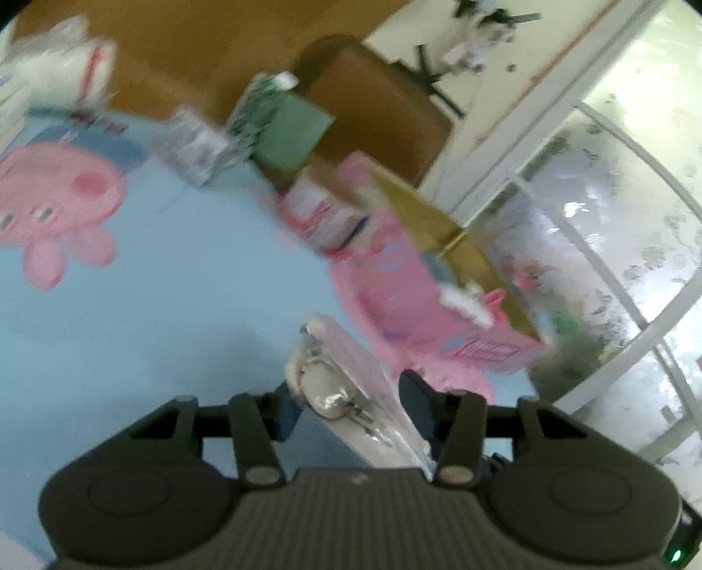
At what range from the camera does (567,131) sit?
0.569 metres

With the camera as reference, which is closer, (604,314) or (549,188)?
(604,314)

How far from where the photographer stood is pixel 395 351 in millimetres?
274

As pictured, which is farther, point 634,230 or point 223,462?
point 634,230

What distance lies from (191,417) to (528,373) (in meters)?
0.679

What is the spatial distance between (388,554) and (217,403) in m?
0.129

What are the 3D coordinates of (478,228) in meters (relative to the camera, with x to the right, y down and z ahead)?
(0.285, -0.168, 0.729)

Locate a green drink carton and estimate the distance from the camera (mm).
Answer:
(257,110), 343 mm

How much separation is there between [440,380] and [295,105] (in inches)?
14.67

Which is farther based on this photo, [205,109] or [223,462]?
[205,109]

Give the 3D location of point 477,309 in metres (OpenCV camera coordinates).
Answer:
(0.104, 0.009, 0.275)

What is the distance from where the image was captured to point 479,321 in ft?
0.922

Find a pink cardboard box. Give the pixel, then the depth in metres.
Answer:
(421, 285), 0.259 metres

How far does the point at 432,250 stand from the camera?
1.985 feet

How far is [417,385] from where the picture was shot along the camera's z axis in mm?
121

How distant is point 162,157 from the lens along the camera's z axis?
0.250 metres

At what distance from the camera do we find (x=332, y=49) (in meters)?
0.363

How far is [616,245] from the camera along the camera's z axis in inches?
19.42

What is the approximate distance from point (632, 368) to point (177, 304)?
690 mm
